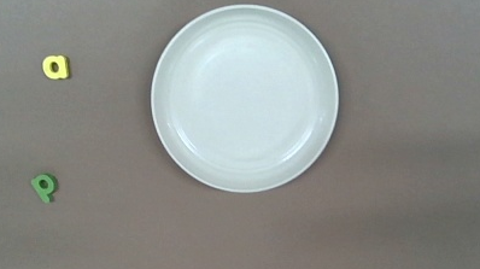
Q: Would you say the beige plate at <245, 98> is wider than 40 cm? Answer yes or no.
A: No.
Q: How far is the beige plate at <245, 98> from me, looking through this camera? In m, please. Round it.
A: 0.51 m.
